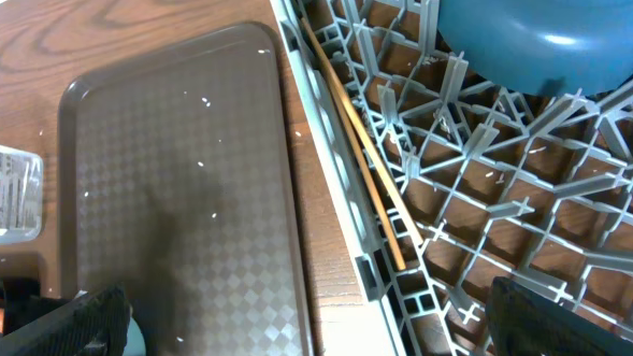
the spot at pixel (227,196) observed depth: 14.5in
the spot at pixel (191,264) ↔ the spot at pixel (527,316) distance: 13.8in
closer to camera (the spot at pixel (226,159) vs the spot at pixel (479,205)): the spot at pixel (479,205)
camera distance the spot at pixel (218,208) minus the spot at pixel (408,332): 3.3in
